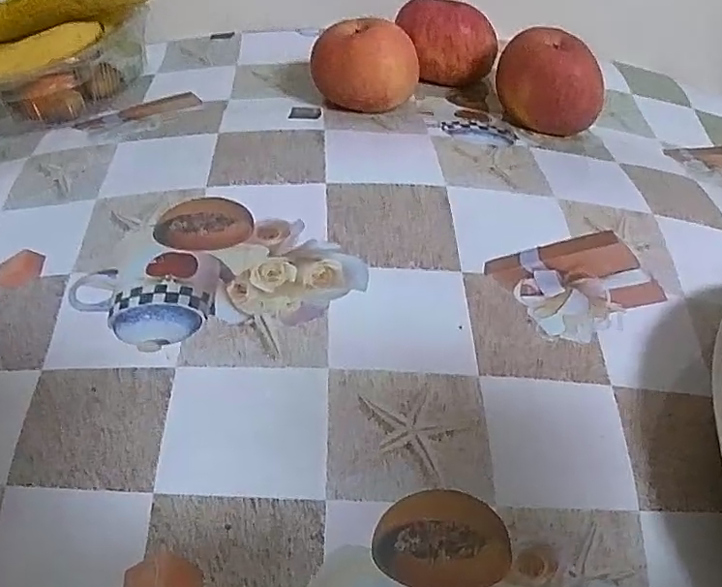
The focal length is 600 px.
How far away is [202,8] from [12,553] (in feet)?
1.566

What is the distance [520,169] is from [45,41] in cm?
34.1

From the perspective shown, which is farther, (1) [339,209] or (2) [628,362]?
(1) [339,209]

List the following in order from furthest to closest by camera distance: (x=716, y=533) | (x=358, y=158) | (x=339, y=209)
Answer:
(x=358, y=158), (x=339, y=209), (x=716, y=533)

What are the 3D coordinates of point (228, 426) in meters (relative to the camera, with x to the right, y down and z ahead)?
(-0.054, 0.054, 0.234)

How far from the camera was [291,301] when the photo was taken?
283 millimetres

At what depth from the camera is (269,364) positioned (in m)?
0.257

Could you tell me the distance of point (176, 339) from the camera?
0.264m

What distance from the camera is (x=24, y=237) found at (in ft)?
1.024

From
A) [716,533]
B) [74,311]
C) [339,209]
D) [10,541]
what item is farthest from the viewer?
[339,209]

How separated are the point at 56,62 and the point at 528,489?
400mm

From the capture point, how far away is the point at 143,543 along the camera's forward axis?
7.68 inches

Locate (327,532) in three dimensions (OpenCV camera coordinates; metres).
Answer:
(-0.011, 0.087, 0.206)

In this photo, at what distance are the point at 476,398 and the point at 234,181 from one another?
186mm

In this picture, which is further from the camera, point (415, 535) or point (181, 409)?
point (181, 409)

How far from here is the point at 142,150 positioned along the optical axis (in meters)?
0.367

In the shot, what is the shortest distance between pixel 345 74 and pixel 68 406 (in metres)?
0.271

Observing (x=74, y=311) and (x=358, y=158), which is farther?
(x=358, y=158)

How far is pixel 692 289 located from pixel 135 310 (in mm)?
305

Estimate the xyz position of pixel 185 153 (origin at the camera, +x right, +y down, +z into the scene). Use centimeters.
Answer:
(-10.5, -9.3, 36.3)

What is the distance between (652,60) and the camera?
1.700ft

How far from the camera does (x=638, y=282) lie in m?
0.309

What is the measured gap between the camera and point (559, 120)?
391 mm
